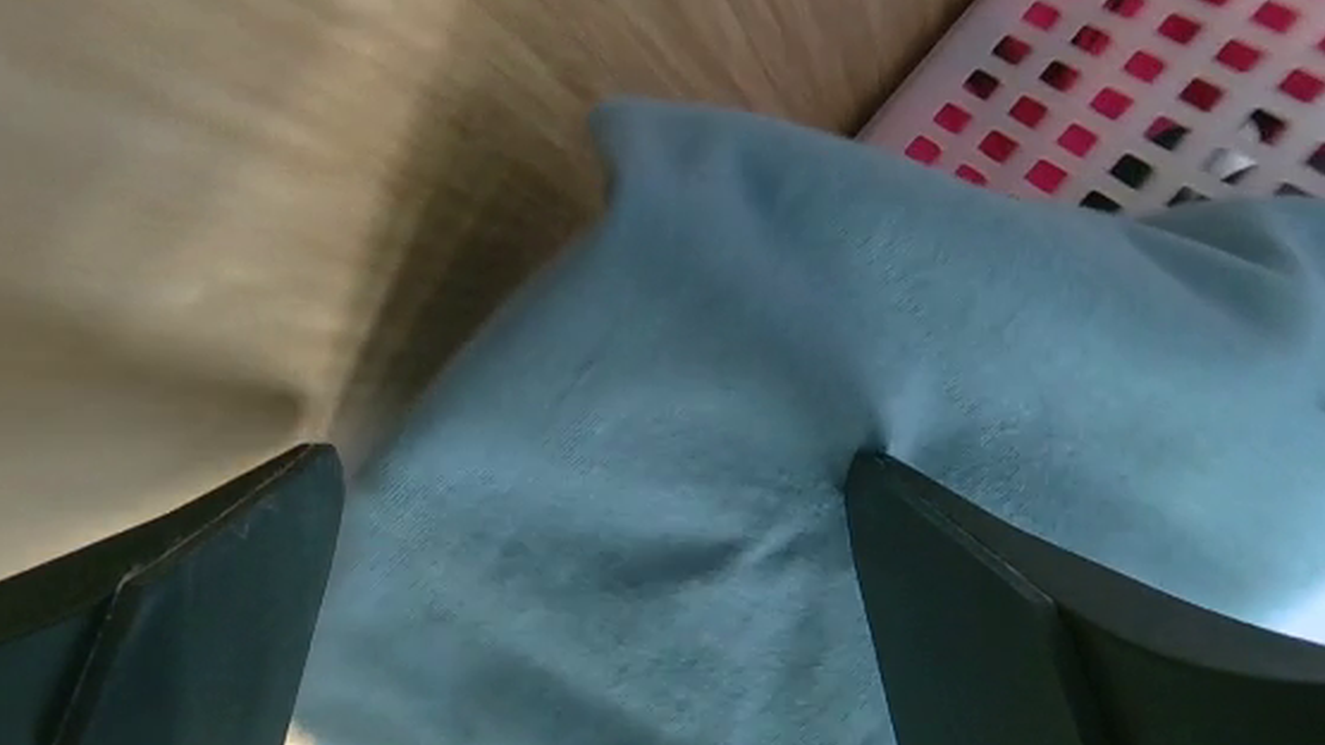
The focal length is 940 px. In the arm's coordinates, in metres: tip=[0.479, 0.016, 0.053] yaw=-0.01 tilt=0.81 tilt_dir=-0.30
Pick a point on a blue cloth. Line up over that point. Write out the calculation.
Blue cloth: pixel (590, 653)
Going straight down, the gripper lands at: (585, 453)
Gap right in the picture ≈ -0.020 m
Gap up in the picture ≈ -0.008 m
Picture right, in the arm's axes = (cos(yaw), sin(yaw)) = (cos(-0.01), sin(-0.01)) = (1.000, -0.010)
Picture up, in the arm's axes = (-sin(yaw), cos(yaw)) = (0.010, 1.000)
Move = gap right × picture right + gap up × picture up = -0.020 × (1.000, -0.010) + (-0.008) × (0.010, 1.000) = (-0.020, -0.008) m
Goal = tip + move = (0.479, 0.016) + (-0.020, -0.008) = (0.459, 0.008) m
Distance to move = √((-0.020)² + (-0.008)²) = 0.022 m
Lined up before the move (within 0.02 m)? 0.022 ≥ 0.02, so no
